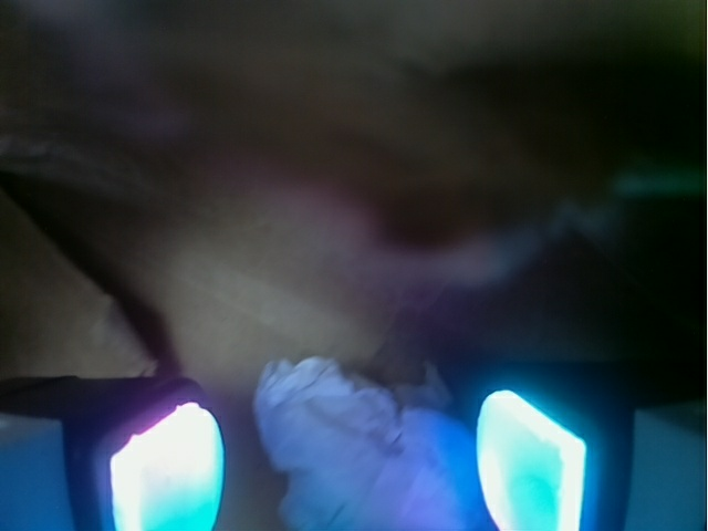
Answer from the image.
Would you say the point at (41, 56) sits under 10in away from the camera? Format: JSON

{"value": true}

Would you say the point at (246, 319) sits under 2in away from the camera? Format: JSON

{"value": false}

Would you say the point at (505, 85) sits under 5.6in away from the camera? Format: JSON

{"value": true}

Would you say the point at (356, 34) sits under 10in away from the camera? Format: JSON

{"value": true}

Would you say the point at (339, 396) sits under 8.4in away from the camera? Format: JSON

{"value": true}

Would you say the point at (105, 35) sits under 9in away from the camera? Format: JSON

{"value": true}

